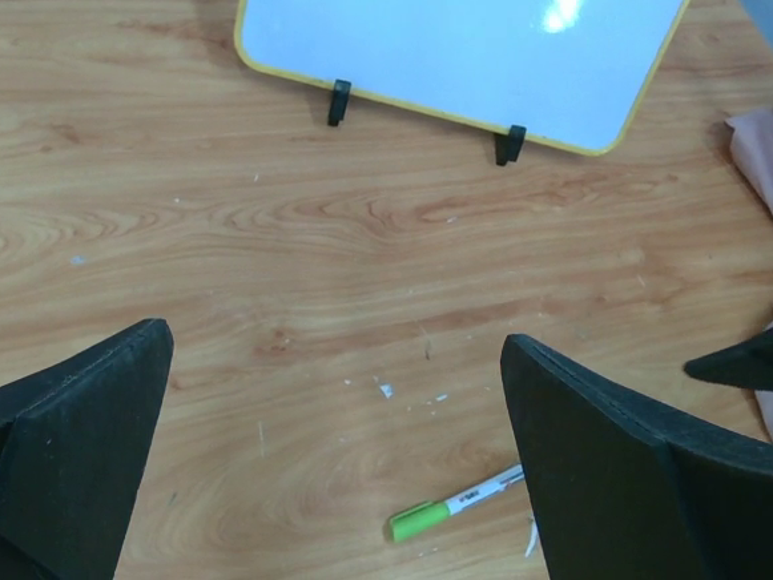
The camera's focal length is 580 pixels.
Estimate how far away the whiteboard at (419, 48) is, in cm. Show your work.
Actual size: about 35.0 cm
Edges: (237, 48), (663, 48)
Apparent size = 663 - 237 = 426 px
Depth = focal length * actual size / apparent size = 580 * 35.0 / 426 = 47.7 cm
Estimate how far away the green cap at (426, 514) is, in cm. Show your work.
Actual size: about 4.0 cm
Edges: (391, 531), (446, 506)
Apparent size = sqrt((446 - 391)^2 + (531 - 506)^2) = 60 px
Depth = focal length * actual size / apparent size = 580 * 4.0 / 60 = 38.7 cm
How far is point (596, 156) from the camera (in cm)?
55.5
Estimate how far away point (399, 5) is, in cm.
44.8
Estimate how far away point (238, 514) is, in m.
0.351
